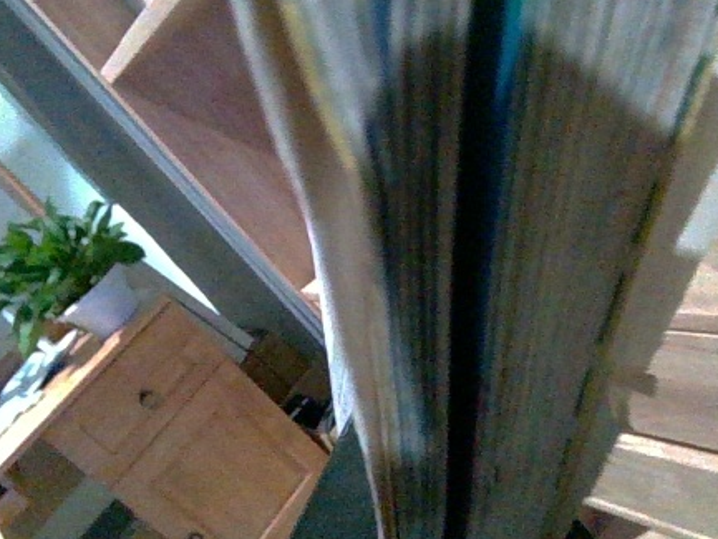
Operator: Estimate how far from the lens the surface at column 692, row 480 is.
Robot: approximately 54.9 centimeters
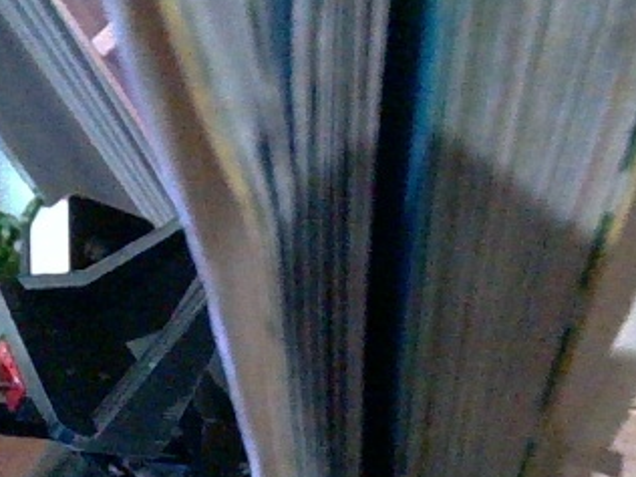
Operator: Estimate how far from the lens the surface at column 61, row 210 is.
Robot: approximately 25.9 centimeters
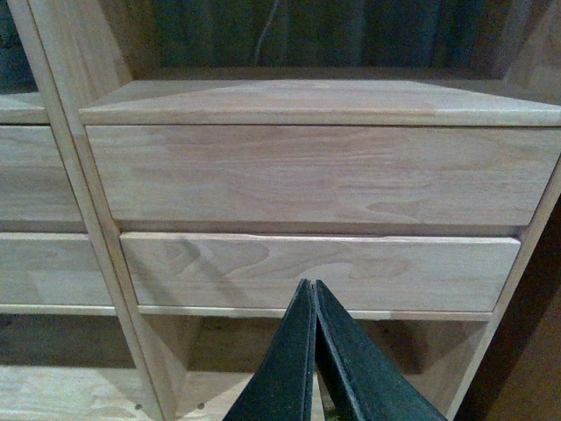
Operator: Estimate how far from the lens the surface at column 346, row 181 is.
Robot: approximately 42.9 centimeters
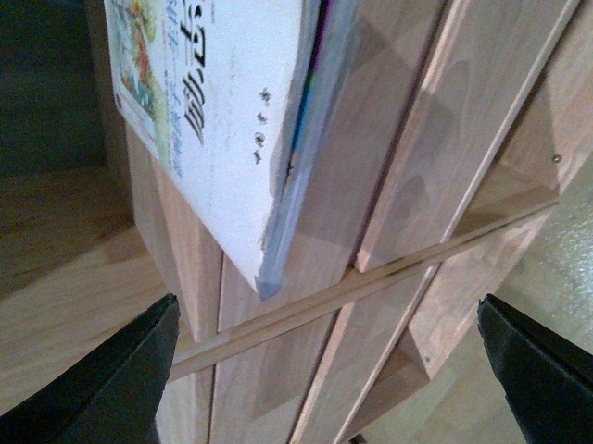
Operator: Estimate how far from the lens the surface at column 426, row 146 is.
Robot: approximately 30.8 centimeters
